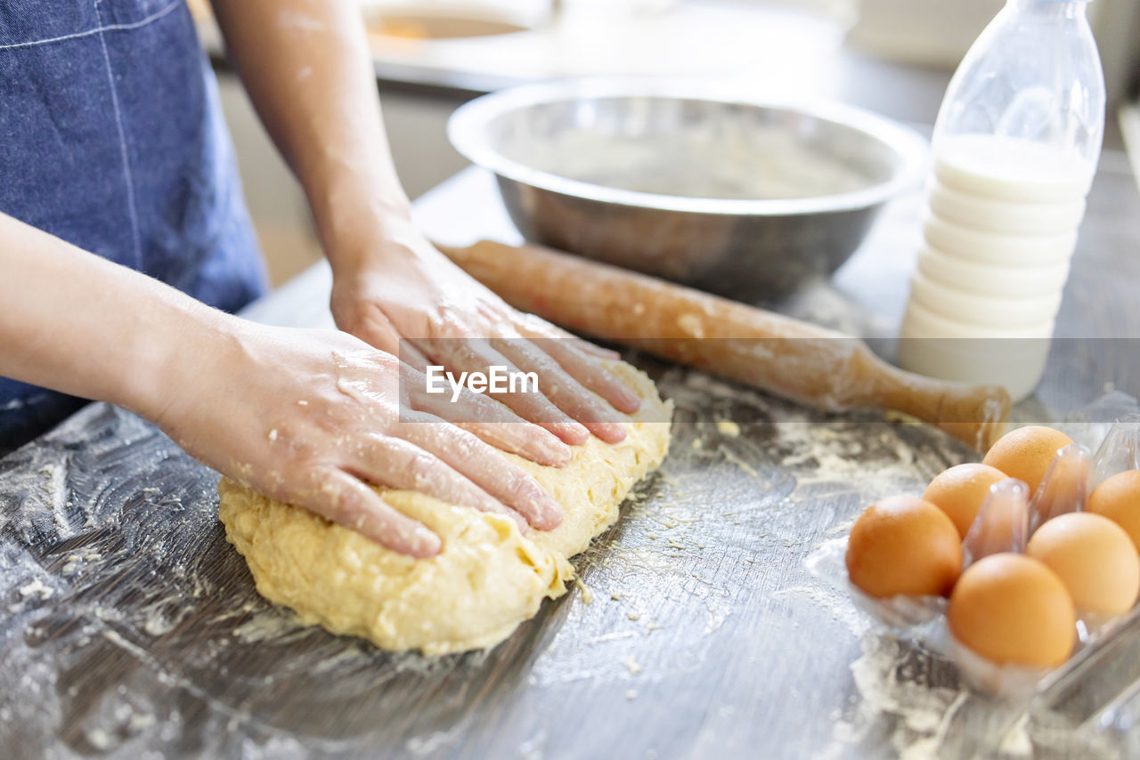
Prompt: When you look at this picture and think about how far things are from the camera, which would you say is nearer, the brown egg at pixel 1013,612 or the stainless steel mixing bowl?
Response: brown egg

Prompt: When you look at this picture and think about how far things are from the camera, which would you say is nearer, pixel 1135,101 or the wooden rolling pin?
Response: wooden rolling pin

Prompt: When you look at this picture and think about how far things are from the camera, which would you say is nearer, pixel 24,468 or pixel 677,222?
Response: pixel 24,468

Prompt: Please give distance of the stainless steel mixing bowl at pixel 688,179 from the brown egg at pixel 1013,612. (Unit: cm)
Response: 45.5

Prompt: What's the depth to pixel 149,238? (Unit: cm)
Response: 65.5

